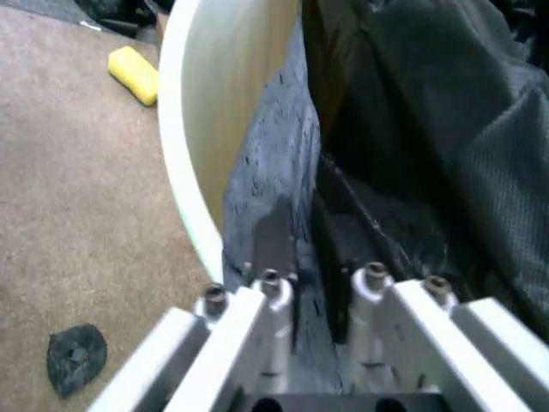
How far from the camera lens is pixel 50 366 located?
32.2cm
